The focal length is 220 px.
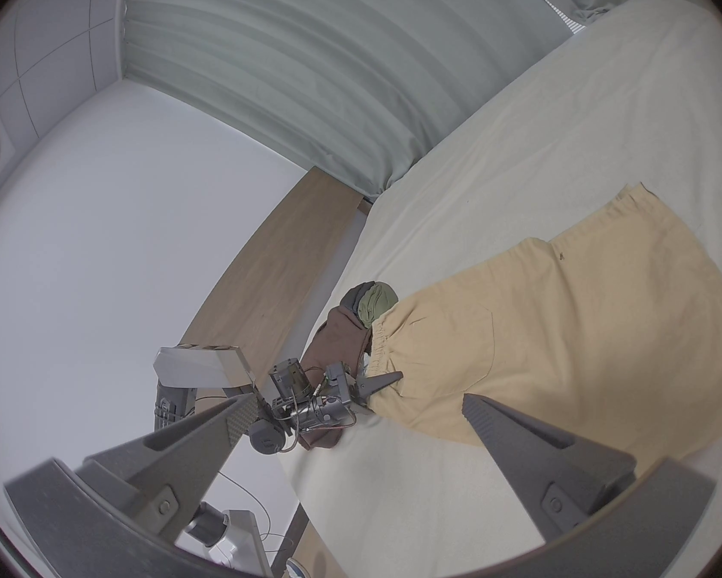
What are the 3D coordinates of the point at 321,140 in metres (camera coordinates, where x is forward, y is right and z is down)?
(1.176, -0.238, -0.893)

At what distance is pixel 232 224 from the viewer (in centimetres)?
103.5

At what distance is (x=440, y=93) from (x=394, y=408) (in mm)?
1217

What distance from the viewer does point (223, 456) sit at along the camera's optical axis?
2.45 inches

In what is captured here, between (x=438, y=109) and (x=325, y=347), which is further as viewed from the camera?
(x=438, y=109)

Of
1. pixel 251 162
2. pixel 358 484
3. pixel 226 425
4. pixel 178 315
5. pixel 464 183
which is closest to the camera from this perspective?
pixel 226 425

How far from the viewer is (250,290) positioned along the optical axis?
949mm

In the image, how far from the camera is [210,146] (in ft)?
3.55

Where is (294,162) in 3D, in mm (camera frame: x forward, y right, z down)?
(1338, -445, -846)

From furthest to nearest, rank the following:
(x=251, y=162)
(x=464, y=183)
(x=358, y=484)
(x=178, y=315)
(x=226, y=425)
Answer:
(x=251, y=162) > (x=178, y=315) > (x=464, y=183) > (x=358, y=484) > (x=226, y=425)

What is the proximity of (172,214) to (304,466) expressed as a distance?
123.2 centimetres

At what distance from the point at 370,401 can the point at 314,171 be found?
1392 mm

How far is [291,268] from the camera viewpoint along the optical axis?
3.495 feet

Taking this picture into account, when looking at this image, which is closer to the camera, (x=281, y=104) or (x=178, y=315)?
(x=178, y=315)

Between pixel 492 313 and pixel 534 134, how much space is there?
0.45 m

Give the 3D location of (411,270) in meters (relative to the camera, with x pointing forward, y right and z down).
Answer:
(0.540, 0.125, -0.045)

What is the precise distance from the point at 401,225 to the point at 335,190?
2.502 feet

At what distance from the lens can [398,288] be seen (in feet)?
1.80

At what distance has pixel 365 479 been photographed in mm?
290

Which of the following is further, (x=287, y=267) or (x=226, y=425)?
(x=287, y=267)

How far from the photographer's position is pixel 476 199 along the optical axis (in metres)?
0.44

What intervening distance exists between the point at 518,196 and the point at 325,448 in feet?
2.10

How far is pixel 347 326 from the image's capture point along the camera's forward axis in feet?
1.89
